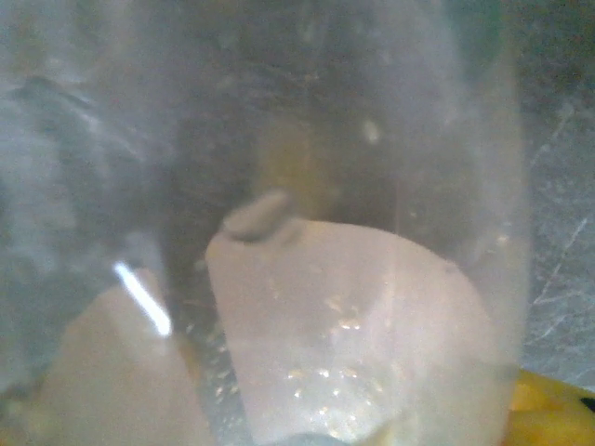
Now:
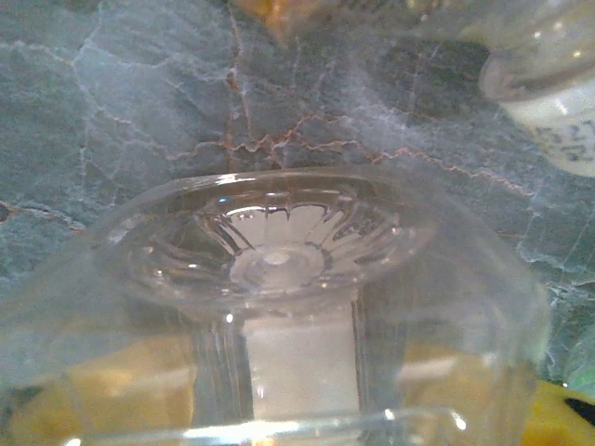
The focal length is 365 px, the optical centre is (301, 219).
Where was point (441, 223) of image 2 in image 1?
out of view
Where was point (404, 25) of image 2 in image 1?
out of view
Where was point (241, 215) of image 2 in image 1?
out of view
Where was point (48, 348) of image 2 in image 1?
out of view
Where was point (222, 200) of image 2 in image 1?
out of view
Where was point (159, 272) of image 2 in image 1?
out of view
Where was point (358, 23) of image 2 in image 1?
out of view
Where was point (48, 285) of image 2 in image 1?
out of view
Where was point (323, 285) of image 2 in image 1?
out of view
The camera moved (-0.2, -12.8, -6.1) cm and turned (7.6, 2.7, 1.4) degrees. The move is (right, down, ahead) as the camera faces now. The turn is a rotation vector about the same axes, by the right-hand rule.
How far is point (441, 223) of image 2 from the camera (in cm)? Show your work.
In image 1: out of view, so can't triangulate
Depth: about 9.0 cm
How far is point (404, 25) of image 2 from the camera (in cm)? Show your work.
In image 1: out of view, so can't triangulate
Depth: about 7.2 cm
